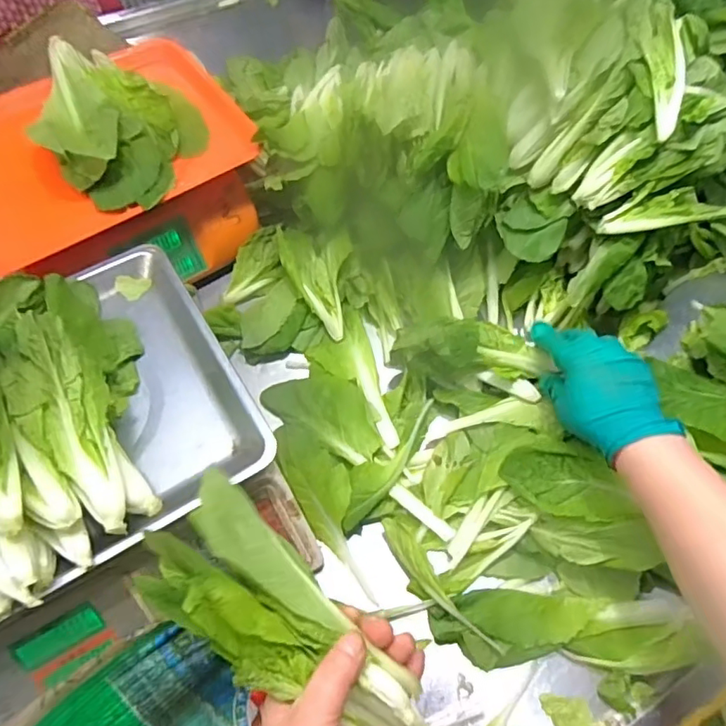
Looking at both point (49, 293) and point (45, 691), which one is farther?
point (49, 293)

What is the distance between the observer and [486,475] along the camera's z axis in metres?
0.493

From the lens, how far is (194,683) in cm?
40.6

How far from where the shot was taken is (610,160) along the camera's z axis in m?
0.509

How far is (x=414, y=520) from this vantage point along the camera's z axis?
0.487m

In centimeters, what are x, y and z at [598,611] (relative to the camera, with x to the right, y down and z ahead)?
(19.3, 20.4, 45.0)

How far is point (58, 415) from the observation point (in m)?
0.387

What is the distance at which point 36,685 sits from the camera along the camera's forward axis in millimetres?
391

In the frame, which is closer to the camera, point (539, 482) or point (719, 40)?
point (539, 482)

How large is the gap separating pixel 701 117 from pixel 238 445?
0.494 meters

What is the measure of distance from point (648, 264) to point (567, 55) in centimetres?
21.1

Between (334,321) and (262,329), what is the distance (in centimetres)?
7.5

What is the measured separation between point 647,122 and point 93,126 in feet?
1.724

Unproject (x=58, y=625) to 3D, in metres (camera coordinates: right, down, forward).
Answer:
(-0.217, 0.187, 0.392)

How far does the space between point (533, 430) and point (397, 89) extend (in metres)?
0.353

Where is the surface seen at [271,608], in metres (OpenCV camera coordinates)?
(-0.054, 0.145, 0.324)

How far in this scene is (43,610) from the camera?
1.262 feet

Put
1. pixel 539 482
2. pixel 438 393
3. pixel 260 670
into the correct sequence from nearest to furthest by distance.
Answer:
pixel 260 670, pixel 539 482, pixel 438 393

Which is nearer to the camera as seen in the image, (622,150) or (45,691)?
(45,691)

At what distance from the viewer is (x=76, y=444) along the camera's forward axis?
1.239 feet

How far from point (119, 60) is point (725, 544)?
693 millimetres

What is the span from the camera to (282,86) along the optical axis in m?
0.729

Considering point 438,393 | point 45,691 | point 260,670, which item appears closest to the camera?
point 260,670
